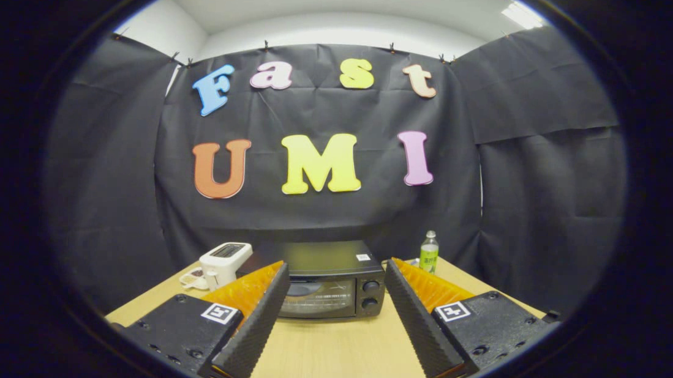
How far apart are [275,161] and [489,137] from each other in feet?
3.804

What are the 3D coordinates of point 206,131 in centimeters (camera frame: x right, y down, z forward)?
(-68.4, -34.7, 85.7)

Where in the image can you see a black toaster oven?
(332, 280)

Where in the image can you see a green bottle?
[428,252]

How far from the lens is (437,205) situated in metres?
0.933

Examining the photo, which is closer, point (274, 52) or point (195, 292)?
point (195, 292)

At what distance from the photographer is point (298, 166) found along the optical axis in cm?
89.7

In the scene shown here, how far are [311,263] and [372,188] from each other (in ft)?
1.841

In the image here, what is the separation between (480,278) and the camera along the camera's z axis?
85.1 cm

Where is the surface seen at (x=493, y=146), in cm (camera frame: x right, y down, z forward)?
(86.4, -27.1, 83.3)

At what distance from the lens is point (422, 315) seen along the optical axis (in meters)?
0.069

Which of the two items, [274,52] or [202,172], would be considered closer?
[202,172]

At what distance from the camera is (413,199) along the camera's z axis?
2.972ft

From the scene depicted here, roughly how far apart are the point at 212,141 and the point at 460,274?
1286 millimetres

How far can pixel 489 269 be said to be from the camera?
801 millimetres

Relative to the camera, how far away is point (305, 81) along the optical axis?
95.7 cm

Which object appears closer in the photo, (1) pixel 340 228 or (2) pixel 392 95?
(1) pixel 340 228

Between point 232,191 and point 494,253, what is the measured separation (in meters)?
1.399

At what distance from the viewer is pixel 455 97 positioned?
1.003m

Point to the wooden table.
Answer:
(338, 347)
